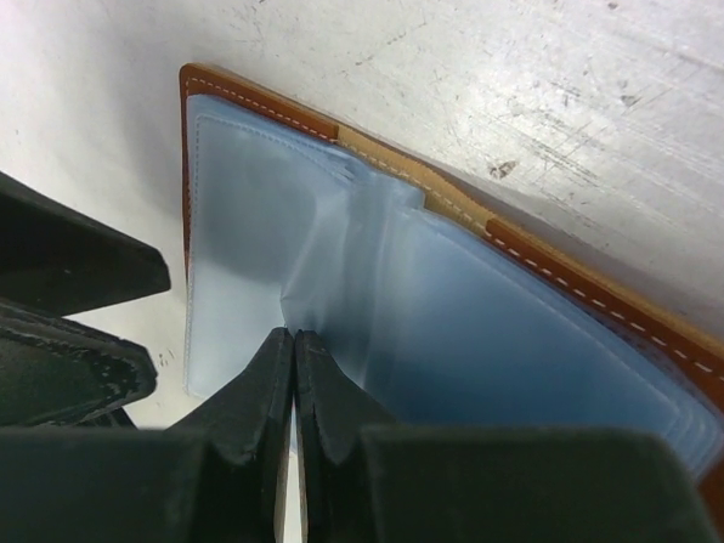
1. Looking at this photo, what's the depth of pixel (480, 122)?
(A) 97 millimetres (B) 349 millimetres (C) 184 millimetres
A
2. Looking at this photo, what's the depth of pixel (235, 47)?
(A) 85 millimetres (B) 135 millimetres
B
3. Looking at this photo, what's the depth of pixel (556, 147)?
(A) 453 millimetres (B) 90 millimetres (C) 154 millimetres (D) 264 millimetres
B
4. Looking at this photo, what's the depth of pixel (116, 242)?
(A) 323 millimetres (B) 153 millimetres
B
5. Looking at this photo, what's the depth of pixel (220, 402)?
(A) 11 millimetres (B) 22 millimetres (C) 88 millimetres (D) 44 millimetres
C
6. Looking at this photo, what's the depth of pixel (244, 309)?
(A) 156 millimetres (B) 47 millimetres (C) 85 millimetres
A
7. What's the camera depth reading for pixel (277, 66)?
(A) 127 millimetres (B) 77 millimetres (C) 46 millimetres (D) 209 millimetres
A
